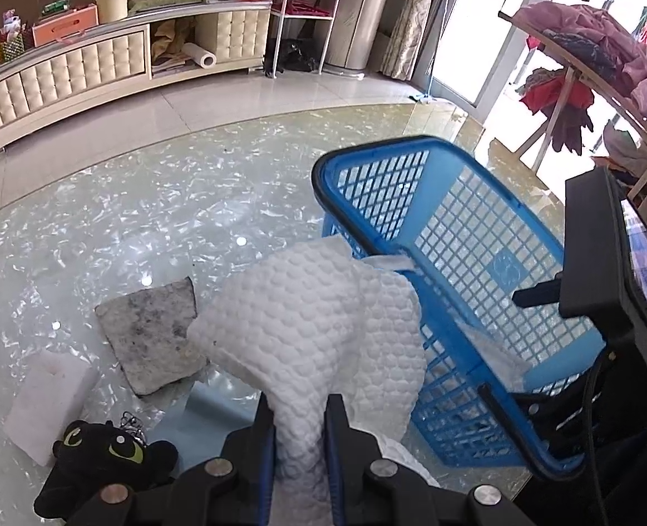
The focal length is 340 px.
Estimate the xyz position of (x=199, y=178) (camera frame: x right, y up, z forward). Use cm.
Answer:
(-14.4, 10.4, 38.1)

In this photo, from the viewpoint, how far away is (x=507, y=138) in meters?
1.65

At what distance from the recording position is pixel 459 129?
643 millimetres

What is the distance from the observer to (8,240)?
10.57 inches

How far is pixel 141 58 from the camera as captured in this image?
1.11 m

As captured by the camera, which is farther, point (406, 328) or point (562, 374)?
point (562, 374)

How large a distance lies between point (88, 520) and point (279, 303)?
0.09 meters

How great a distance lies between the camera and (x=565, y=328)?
257mm

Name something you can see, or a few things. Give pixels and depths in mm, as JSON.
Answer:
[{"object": "white cloth", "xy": [322, 328], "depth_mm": 110}]

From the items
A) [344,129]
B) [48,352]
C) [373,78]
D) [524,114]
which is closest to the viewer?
[48,352]

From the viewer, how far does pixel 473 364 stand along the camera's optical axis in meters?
0.17

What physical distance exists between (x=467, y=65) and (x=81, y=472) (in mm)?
2233

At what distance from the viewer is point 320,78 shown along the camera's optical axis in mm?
1661

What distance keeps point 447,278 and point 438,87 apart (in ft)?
6.42

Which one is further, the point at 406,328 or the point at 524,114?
the point at 524,114

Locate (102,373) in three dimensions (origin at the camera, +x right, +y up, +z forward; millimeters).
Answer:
(-179, -85, 224)

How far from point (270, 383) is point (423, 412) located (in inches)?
7.09

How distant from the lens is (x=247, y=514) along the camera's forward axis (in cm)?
5.7
